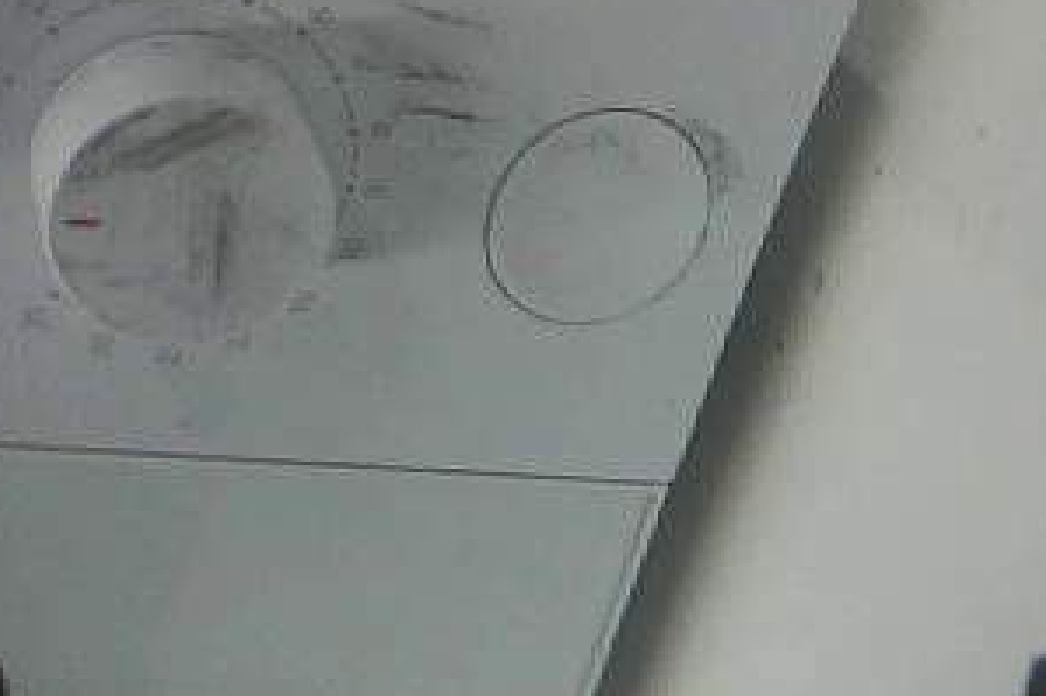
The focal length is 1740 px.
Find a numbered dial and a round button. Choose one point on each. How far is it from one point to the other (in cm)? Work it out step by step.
Numbered dial: pixel (183, 187), depth ≈ 21.6 cm
Round button: pixel (596, 225), depth ≈ 25.7 cm
Gap across the image ≈ 5.3 cm
Depth gap = 25.7 - 21.6 = 4.1 cm
Distance = √(gap across the image² + depth gap²) = √(5.3² + 4.1²) = 6.7 cm
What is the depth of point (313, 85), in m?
0.232
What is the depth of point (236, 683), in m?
0.283
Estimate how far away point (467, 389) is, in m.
0.265
